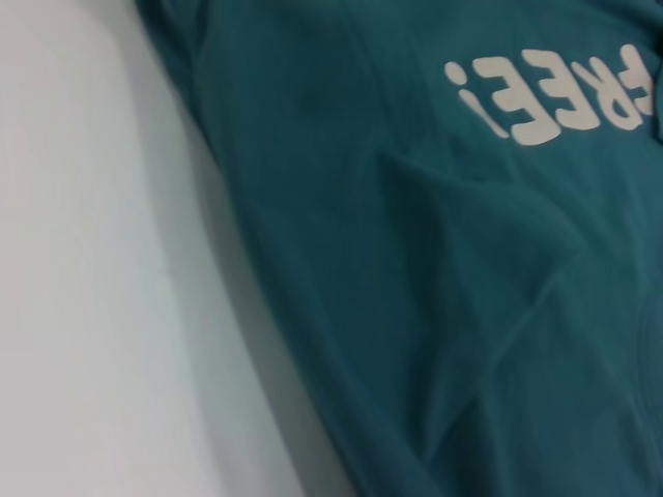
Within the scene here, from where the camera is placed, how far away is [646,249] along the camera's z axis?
0.31 m

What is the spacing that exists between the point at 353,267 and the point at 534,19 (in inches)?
9.09

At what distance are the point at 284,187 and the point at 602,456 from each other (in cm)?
15.3

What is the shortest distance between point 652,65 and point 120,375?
0.38 metres

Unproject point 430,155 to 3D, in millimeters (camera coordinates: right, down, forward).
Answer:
(44, -41, 266)

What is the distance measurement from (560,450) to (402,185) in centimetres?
11.3

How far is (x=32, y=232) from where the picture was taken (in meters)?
0.19

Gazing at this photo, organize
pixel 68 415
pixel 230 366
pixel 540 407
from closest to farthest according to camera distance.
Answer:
pixel 68 415 → pixel 230 366 → pixel 540 407

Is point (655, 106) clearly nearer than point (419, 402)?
No

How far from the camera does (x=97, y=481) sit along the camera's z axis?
0.551 feet

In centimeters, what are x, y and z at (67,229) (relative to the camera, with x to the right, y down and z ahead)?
(-7.9, -0.7, 19.6)

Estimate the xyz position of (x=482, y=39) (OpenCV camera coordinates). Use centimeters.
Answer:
(8.3, -11.3, 33.6)

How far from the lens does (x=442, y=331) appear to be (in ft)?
0.72

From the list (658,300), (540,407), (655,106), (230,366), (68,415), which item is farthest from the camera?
(655,106)

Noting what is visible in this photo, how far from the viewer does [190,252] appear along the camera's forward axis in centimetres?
21.0

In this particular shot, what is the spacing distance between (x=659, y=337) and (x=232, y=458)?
206 millimetres

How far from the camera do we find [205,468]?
181 mm

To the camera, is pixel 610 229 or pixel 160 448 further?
pixel 610 229

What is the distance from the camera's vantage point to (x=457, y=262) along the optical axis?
0.23 m

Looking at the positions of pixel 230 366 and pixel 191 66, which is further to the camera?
pixel 191 66

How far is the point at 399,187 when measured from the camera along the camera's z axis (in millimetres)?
247

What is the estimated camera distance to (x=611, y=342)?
26.8 centimetres
